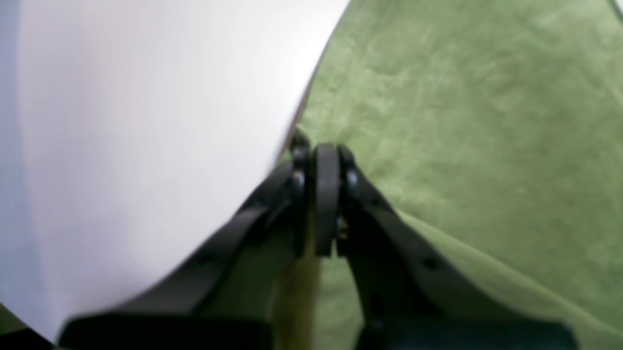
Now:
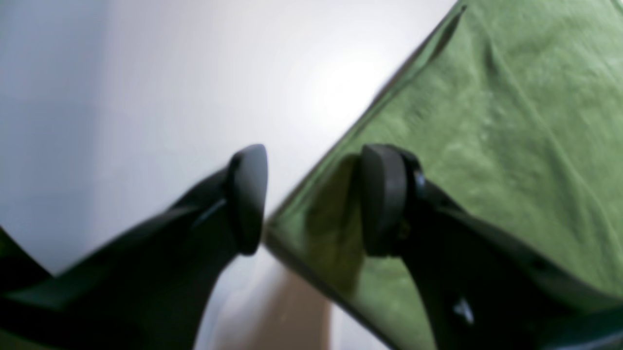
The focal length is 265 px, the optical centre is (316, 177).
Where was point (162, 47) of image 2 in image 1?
[78, 162]
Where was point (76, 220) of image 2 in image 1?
[51, 303]
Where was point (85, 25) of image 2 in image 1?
[22, 162]
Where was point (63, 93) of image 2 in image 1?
[20, 215]
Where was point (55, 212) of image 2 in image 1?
[37, 300]
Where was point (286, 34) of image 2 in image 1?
[169, 122]
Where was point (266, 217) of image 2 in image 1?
hidden
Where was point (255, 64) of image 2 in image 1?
[150, 154]
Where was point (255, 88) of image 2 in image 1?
[154, 173]
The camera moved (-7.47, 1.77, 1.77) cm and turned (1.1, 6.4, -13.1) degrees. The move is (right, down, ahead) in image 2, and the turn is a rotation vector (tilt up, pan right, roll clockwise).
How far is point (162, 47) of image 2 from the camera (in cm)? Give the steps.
Same point in image 1: (78, 162)
Lens distortion: small
Corrected for the turn = (78, 162) rotated by (-1.1, -6.4, 13.1) degrees = (30, 102)
Disparity in x = 30 − 162 = -132 px
Pixels from centre = 30 − 316 = -286 px
Depth = (focal length × move right − pixels from centre × move ahead) / disparity = (265 × (-7.47) − (-286) × 1.77) / (-132) = (-1979.55 − (-506.22)) / (-132) = -1473.33 / (-132) = 11.2 cm
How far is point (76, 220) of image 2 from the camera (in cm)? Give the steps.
Same point in image 1: (51, 303)
Lens distortion: too large to triangulate
Estimated depth ≈ 10.3 cm
